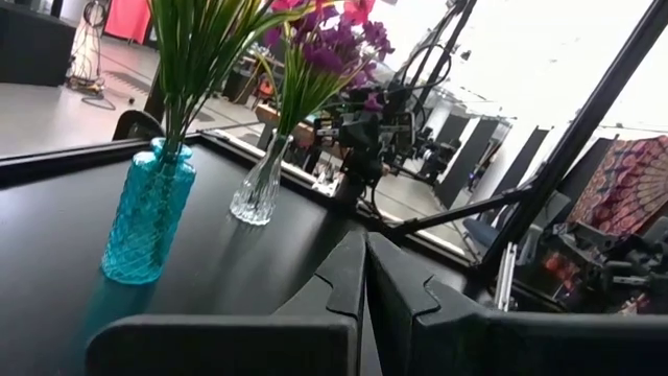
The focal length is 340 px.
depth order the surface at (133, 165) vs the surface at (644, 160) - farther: The surface at (644, 160).
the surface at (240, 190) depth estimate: 530 millimetres.
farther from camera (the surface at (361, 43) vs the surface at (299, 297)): The surface at (361, 43).
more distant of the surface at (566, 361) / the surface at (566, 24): The surface at (566, 24).
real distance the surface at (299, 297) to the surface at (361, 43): 415 millimetres.
